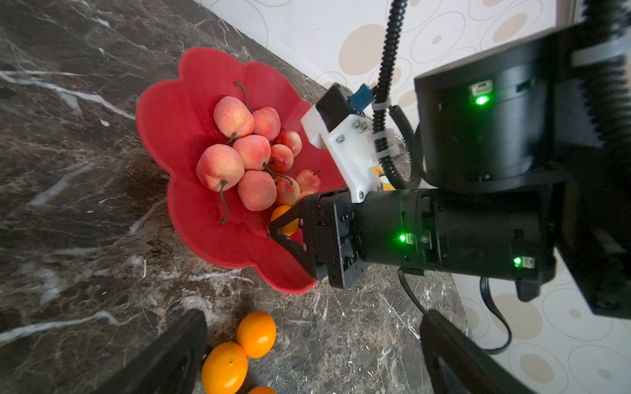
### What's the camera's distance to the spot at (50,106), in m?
0.165 m

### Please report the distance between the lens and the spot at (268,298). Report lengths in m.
0.231 m

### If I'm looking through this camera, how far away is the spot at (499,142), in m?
0.101 m

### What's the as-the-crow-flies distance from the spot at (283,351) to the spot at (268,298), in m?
0.050 m

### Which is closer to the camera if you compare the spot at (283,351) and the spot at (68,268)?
the spot at (68,268)

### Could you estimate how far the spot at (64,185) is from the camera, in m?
0.156 m

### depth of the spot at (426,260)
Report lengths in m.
0.147 m

